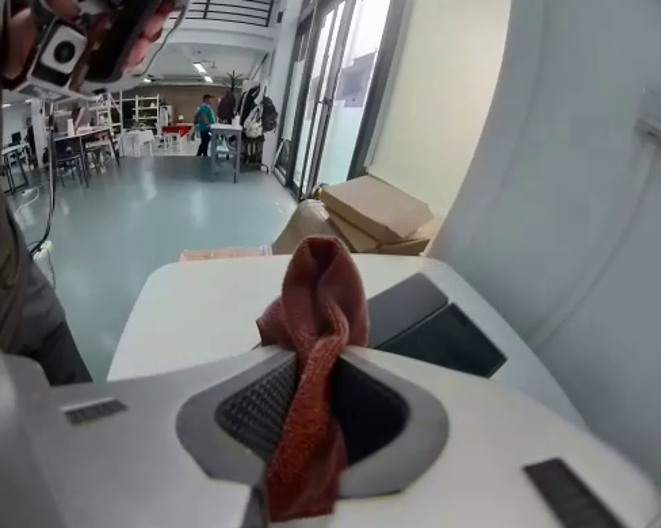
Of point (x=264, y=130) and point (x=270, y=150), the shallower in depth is point (x=264, y=130).
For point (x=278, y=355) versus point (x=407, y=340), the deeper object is point (x=407, y=340).
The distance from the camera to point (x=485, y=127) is 37 centimeters.
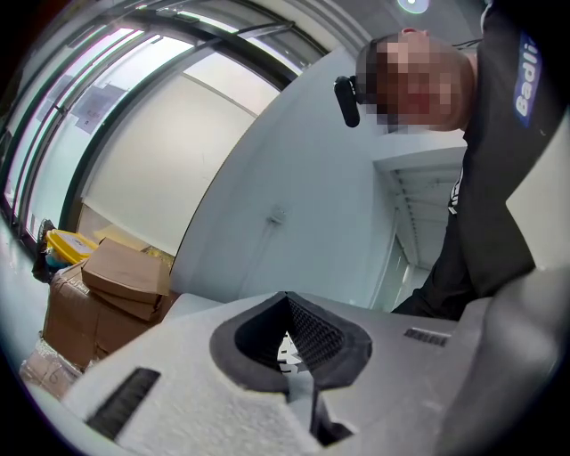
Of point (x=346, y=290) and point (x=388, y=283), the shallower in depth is point (x=346, y=290).
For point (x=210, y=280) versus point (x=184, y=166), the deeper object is point (x=184, y=166).
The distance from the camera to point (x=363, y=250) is 130 centimeters.
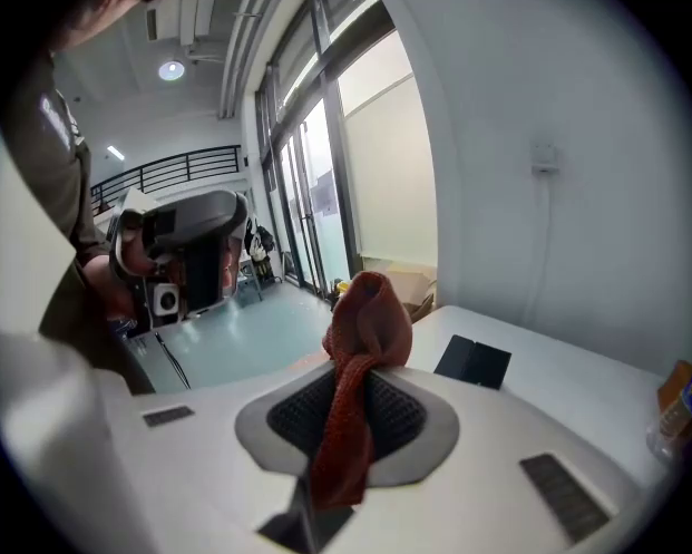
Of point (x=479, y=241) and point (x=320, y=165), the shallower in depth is point (x=479, y=241).
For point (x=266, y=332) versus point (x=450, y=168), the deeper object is point (x=266, y=332).
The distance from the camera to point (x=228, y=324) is 206 centimeters.
